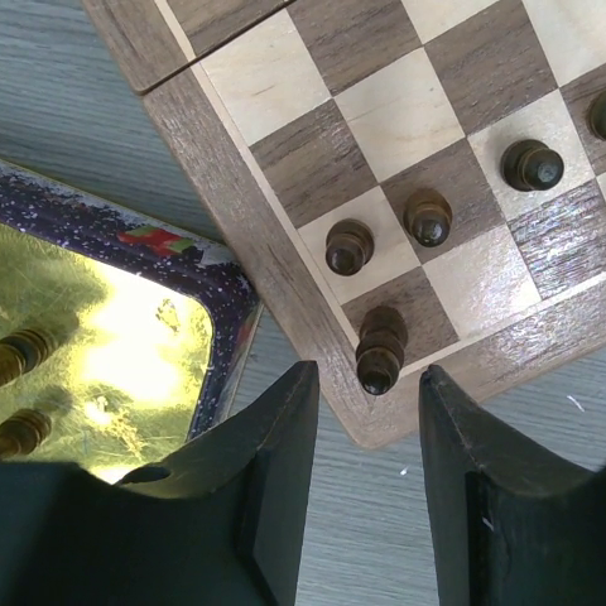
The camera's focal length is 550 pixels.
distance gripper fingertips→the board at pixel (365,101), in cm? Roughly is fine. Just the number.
8

